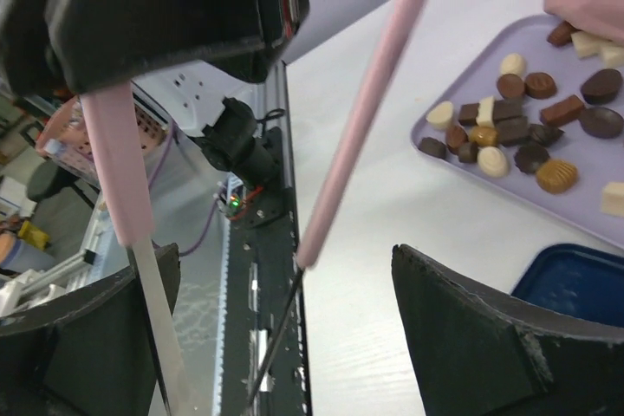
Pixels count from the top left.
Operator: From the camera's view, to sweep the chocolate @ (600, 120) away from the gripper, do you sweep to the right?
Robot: Yes.
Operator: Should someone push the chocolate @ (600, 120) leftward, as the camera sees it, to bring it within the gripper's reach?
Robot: Yes.
